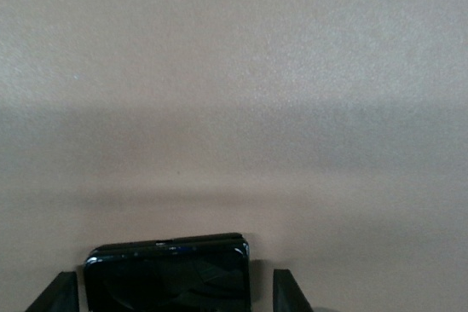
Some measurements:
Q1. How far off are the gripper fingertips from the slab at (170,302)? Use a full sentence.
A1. The gap from the gripper tips to the slab at (170,302) is around 0.8 inches.

